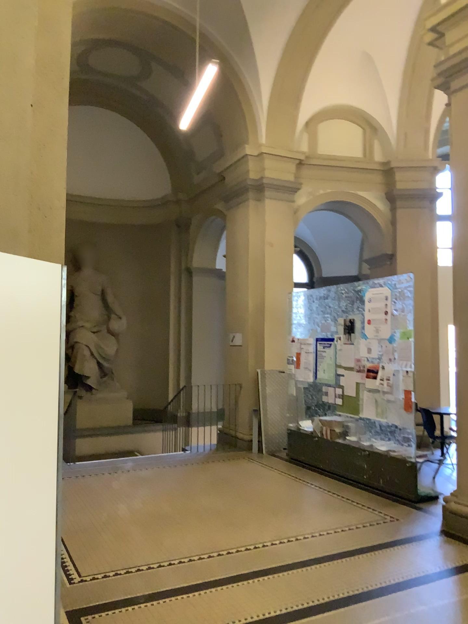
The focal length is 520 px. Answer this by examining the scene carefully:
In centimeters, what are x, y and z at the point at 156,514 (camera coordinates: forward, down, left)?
(491, 197, 73)

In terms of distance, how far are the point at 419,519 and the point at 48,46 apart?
477 centimetres

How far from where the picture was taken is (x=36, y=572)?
193cm

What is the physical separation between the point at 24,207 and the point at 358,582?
3.20m

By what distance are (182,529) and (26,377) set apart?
3.13 meters

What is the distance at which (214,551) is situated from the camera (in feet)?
13.4

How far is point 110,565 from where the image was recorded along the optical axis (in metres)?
3.73

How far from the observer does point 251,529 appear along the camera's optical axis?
15.0ft

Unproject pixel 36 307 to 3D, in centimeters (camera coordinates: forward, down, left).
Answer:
(196, 1, 74)

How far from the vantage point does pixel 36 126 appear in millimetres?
2564

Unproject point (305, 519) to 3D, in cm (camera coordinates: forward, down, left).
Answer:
(489, 201, -67)

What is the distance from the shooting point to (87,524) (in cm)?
455

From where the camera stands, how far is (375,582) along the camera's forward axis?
11.7 feet

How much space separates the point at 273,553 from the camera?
4.06m

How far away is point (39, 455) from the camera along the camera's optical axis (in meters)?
1.95
